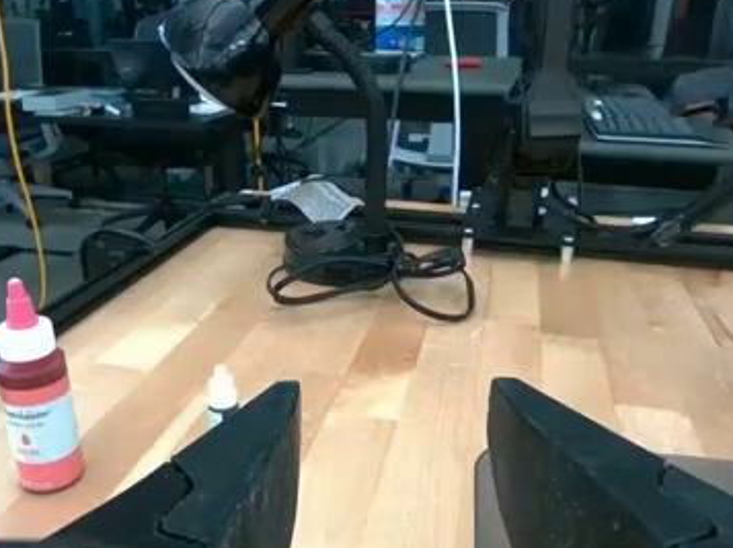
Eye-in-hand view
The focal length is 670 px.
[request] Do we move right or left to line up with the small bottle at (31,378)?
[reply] left
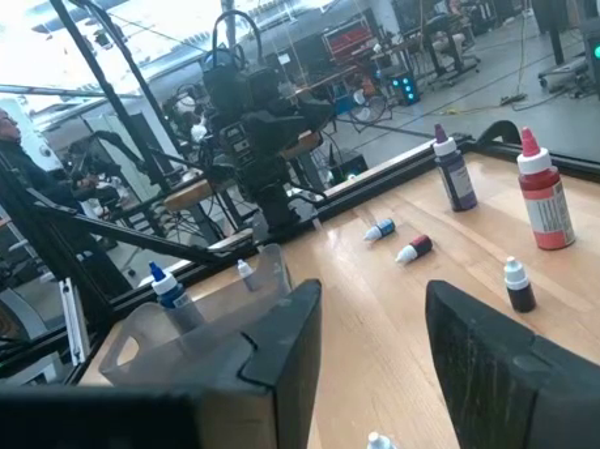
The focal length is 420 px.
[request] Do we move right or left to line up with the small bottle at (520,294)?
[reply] right
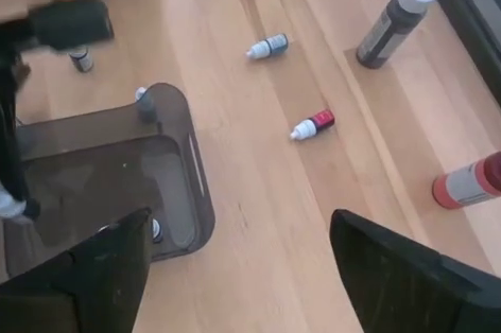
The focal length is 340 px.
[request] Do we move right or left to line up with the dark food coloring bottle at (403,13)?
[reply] right
